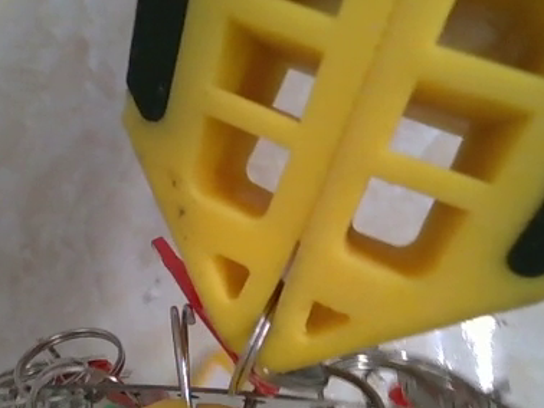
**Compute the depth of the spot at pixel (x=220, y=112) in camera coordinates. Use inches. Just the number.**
2.5

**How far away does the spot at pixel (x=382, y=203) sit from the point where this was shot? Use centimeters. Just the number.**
30.6

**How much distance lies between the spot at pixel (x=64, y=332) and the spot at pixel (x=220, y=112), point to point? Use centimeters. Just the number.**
23.6

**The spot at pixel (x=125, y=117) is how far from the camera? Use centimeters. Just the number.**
6.7

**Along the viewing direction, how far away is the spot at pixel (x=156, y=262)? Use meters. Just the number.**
0.284

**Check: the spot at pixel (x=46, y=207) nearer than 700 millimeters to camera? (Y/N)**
Y

